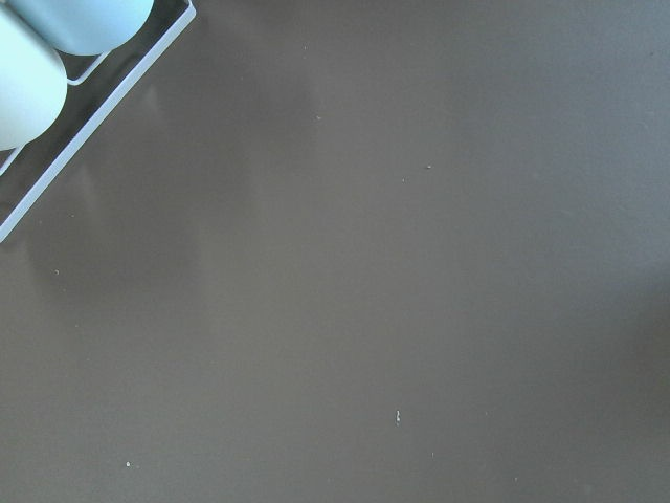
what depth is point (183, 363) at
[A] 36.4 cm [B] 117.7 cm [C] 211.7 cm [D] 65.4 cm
A
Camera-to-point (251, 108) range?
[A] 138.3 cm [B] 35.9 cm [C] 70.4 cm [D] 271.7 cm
B
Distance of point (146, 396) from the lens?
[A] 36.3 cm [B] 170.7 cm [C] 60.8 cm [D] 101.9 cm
A
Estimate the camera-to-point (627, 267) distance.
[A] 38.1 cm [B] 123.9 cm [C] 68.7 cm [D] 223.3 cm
A
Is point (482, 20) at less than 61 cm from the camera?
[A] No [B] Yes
B
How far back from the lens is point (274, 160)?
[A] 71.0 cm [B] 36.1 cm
B
